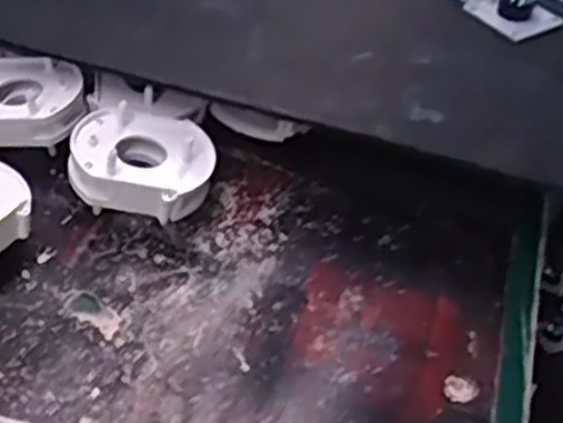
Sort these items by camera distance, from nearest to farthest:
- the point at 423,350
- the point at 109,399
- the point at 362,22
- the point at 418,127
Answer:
the point at 109,399 → the point at 423,350 → the point at 418,127 → the point at 362,22

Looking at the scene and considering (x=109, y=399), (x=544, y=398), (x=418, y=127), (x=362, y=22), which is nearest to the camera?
(x=109, y=399)

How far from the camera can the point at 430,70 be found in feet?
1.493

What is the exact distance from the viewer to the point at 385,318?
39.0cm

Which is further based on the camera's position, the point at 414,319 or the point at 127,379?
the point at 414,319

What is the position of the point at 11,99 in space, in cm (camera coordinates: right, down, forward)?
(-14.5, -6.0, 43.7)

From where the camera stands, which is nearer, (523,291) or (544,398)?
(523,291)

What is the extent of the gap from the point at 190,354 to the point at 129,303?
1.56 inches

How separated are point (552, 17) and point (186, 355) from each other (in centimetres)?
30.9

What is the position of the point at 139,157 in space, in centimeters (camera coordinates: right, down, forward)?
(-7.3, -2.8, 42.1)

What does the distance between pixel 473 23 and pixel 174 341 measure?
0.281 meters

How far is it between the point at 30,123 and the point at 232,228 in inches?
4.60

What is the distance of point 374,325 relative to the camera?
0.387 metres

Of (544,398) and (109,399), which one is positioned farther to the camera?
(544,398)

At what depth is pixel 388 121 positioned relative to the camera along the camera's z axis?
1.366 ft

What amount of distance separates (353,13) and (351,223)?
5.60 inches

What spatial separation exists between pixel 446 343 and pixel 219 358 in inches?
4.10

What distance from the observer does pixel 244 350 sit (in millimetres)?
370

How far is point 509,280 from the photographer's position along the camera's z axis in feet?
1.364

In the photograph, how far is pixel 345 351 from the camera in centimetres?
37.5

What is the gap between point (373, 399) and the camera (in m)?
0.358

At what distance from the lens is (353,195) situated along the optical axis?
448 millimetres

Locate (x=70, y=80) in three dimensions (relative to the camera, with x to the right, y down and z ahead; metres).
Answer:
(-0.113, -0.070, 0.438)
